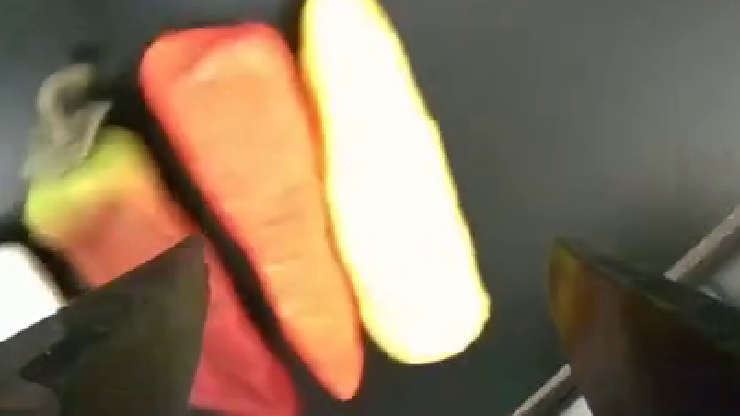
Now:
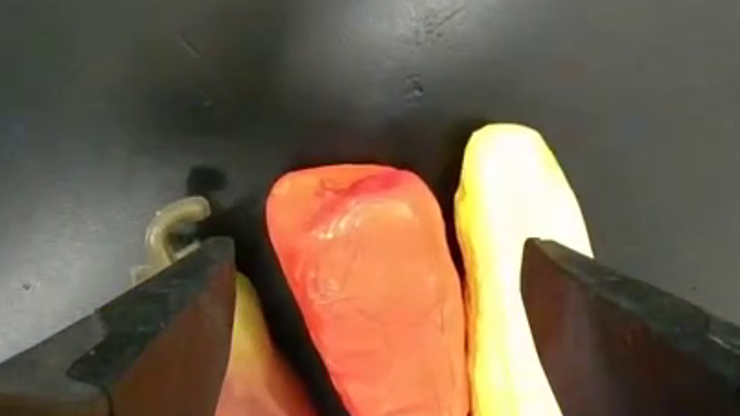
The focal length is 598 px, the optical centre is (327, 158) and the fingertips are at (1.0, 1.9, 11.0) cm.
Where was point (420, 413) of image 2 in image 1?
[286, 221]
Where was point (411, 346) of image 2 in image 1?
[270, 164]
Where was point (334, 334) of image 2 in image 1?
[207, 156]
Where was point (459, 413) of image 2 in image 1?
[318, 220]
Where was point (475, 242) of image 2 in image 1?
[315, 79]
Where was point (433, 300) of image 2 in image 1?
[284, 125]
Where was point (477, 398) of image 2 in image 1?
[330, 207]
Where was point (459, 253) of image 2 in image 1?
[304, 89]
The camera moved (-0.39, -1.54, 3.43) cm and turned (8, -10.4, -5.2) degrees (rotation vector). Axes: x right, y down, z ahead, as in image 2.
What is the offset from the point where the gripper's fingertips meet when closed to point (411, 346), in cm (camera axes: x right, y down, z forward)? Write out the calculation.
In image 1: (270, 164)
Lens distortion: small
With the camera's turn undone = (270, 164) rotated by (-8, 10.4, 5.2) degrees = (375, 248)
Disparity in y = 248 - 346 = -98 px
Pixels from centre = 248 - 158 = 90 px
Depth = (focal length * move down - pixels from centre * move ahead) / disparity = (598 * (-1.54) - 90 * 3.43) / (-98) = (-920.92 - 308.7) / (-98) = -1229.62 / (-98) = 12.5 cm
Right of the camera = (x - centre x) * depth / focal length = (411 - 327) * 12.5 / 598 = 1.8 cm
Down from the camera = (y - centre y) * depth / focal length = (346 - 158) * 12.5 / 598 = 3.9 cm
From the fingertips = (right, down, depth) - fingertips = (1.8, 3.9, 12.5) - (1.0, 1.9, 11.0) = (0.8, 2.0, 1.5) cm
If I closed now, would that point be between the fingertips? no
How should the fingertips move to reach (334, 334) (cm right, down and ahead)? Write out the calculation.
In image 1: (207, 156)
Lens distortion: small
With the camera's turn undone = (207, 156) rotated by (-8, 10.4, 5.2) degrees = (314, 233)
Disparity in y = 233 - 334 = -101 px
Pixels from centre = 233 - 158 = 75 px
Depth = (focal length * move down - pixels from centre * move ahead) / disparity = (598 * (-1.54) - 75 * 3.43) / (-101) = (-920.92 - 257.25) / (-101) = -1178.17 / (-101) = 11.7 cm
Right of the camera = (x - centre x) * depth / focal length = (334 - 327) * 11.7 / 598 = 0.1 cm
Down from the camera = (y - centre y) * depth / focal length = (334 - 158) * 11.7 / 598 = 3.4 cm
From the fingertips = (right, down, depth) - fingertips = (0.1, 3.4, 11.7) - (1.0, 1.9, 11.0) = (-0.9, 1.5, 0.7) cm
If I closed now, would that point be between the fingertips? maybe
